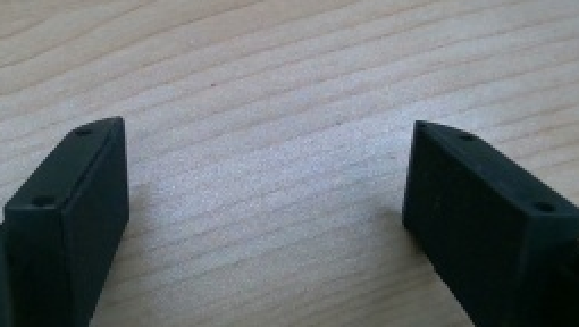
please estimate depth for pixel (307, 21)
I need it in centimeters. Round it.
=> 14 cm
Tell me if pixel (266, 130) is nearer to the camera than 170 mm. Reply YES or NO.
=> YES
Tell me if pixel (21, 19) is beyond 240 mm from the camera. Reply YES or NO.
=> NO
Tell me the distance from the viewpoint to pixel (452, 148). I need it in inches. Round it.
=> 3 in
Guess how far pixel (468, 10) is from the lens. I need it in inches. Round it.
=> 6 in
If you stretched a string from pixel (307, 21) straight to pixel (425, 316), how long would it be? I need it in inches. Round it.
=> 3 in
